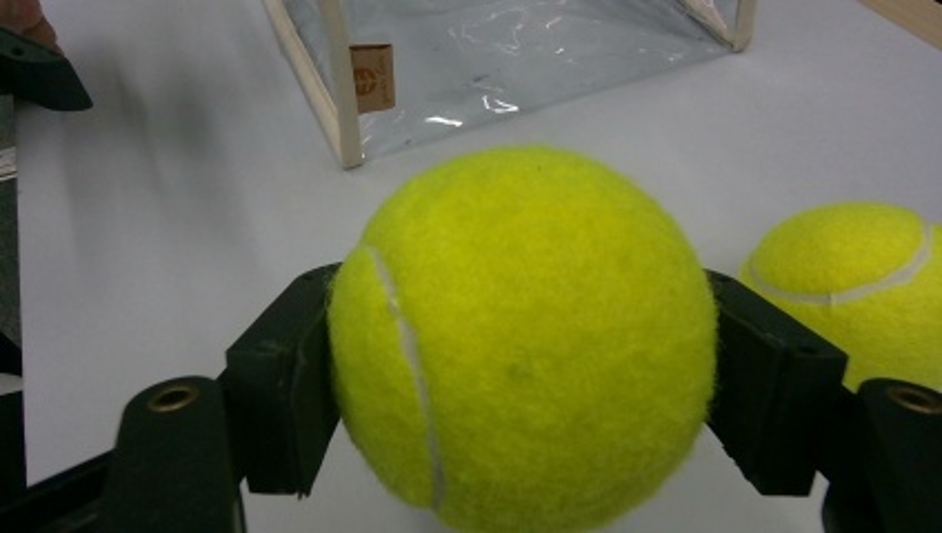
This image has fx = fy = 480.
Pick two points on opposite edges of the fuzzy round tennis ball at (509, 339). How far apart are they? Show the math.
Physical span ≈ 5.6 cm
Edges: (332, 339), (714, 339)
Apparent span = 714 - 332 = 382 px
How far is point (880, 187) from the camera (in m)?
0.234
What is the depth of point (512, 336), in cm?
5.8
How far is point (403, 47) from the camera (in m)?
0.287
